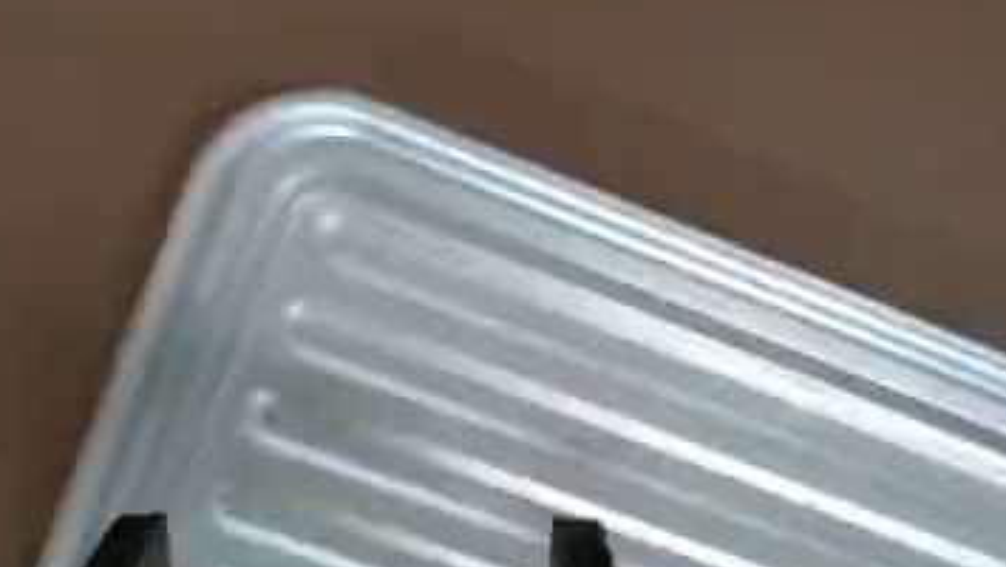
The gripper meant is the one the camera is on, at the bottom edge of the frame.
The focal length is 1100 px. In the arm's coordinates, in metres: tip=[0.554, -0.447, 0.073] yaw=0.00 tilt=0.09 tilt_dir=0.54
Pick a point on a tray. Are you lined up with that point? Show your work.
Tray: pixel (412, 347)
Going straight down, the gripper lands at: (361, 421)
Offset right in the picture: about 0.011 m
Offset up in the picture: about 0.016 m
Picture right, in the arm's axes = (cos(yaw), sin(yaw)) = (cos(0.00), sin(0.00)) = (1.000, 0.000)
Picture up, in the arm's axes = (-sin(yaw), cos(yaw)) = (0.000, 1.000)
Move = offset right * picture right + offset up * picture up = 0.011 * (1.000, 0.000) + 0.016 * (0.000, 1.000) = (0.011, 0.016) m
Goal = tip + move = (0.554, -0.447) + (0.011, 0.016) = (0.565, -0.431) m
Distance to move = sqrt(0.011^2 + 0.016^2) = 0.019 m
Lined up (within 0.02 m)? 0.019 < 0.02, so yes
